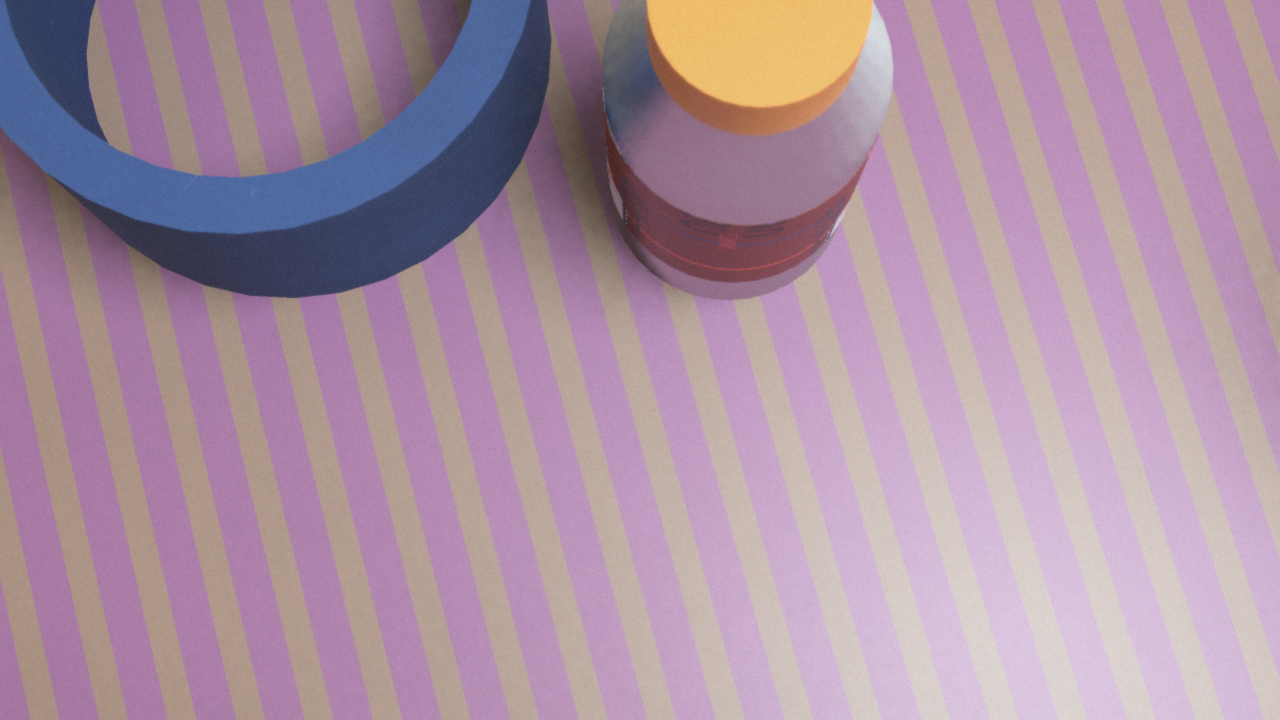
Input: The spot at [790, 74] vs the spot at [887, 232]: is the first one nearer the camera?
Output: Yep
Input: Need depth of the spot at [285, 364] from the camera. Report lengths in millimetres. Roughly is fine. Leave out the unit.
Output: 337
Input: depth from camera for the spot at [747, 278]
Report lengths in millimetres. Roughly is fine. Leave out the unit.
Output: 322
